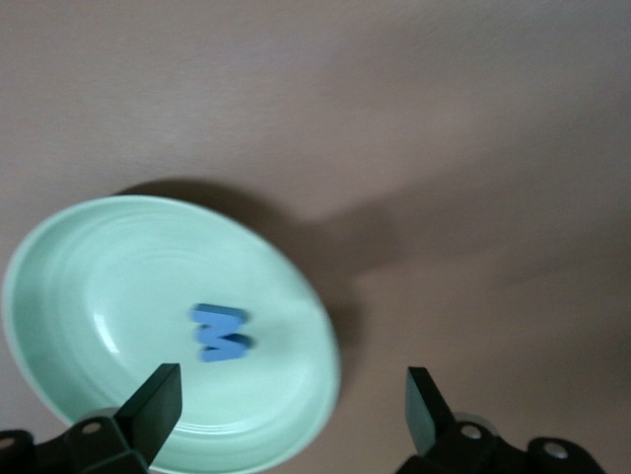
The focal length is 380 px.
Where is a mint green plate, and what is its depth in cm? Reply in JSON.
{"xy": [118, 257], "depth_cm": 22.7}
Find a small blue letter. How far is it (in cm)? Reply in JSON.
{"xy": [222, 332], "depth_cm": 22.9}
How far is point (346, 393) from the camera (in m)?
0.26
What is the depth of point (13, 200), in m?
0.23
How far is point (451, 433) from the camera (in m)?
0.10
